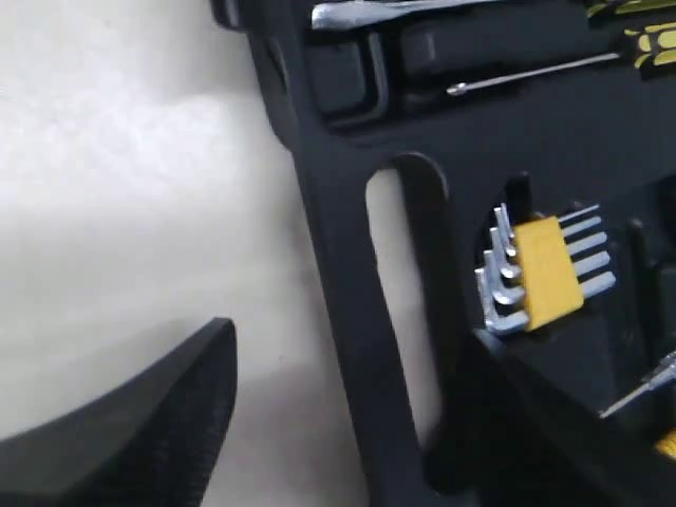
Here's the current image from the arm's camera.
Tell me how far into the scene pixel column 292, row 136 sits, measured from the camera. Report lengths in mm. About 126 millimetres
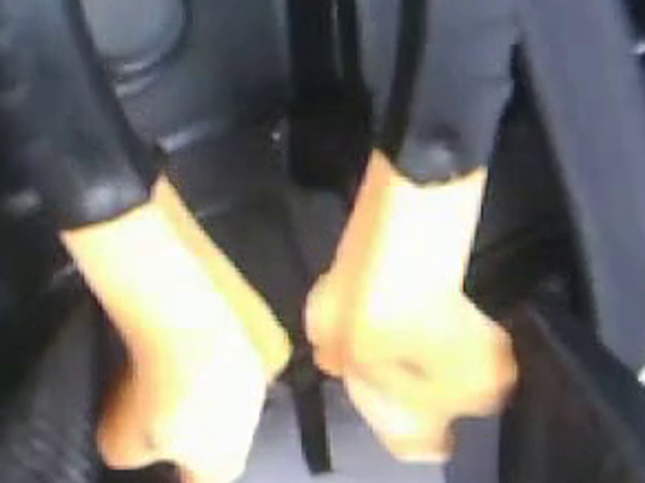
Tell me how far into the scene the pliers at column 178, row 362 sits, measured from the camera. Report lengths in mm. About 109 millimetres
